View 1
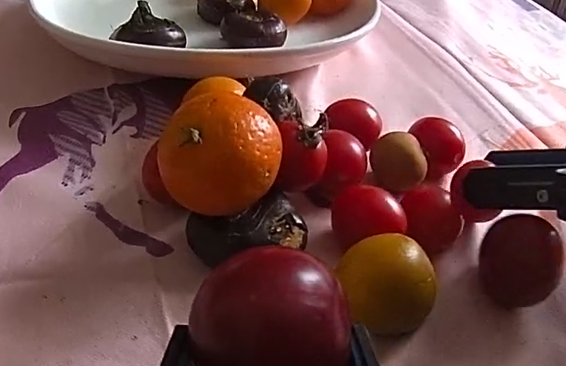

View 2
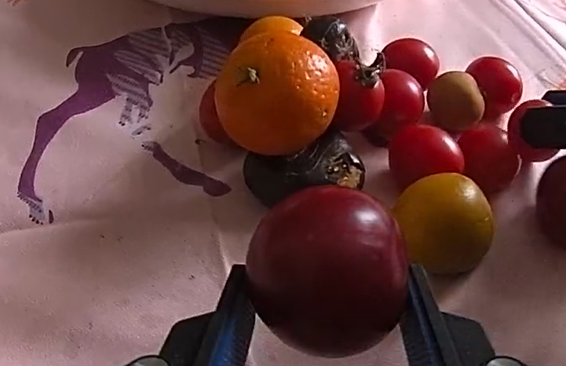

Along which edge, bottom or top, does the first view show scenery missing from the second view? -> top
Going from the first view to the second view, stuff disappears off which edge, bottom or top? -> top
